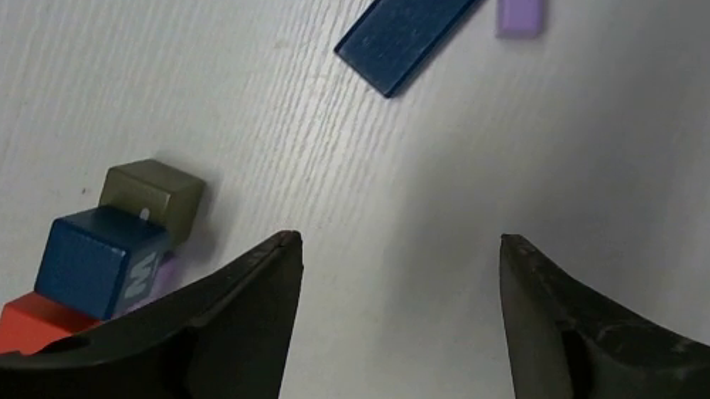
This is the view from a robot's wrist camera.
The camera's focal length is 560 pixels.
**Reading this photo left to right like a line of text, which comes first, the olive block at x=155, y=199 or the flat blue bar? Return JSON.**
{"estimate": "the olive block"}

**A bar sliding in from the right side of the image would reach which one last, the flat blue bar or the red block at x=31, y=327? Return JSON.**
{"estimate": "the red block"}

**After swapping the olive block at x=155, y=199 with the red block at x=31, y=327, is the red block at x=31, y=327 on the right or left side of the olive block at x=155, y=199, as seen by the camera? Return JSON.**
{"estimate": "right"}

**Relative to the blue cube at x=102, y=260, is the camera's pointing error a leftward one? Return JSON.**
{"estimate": "no"}

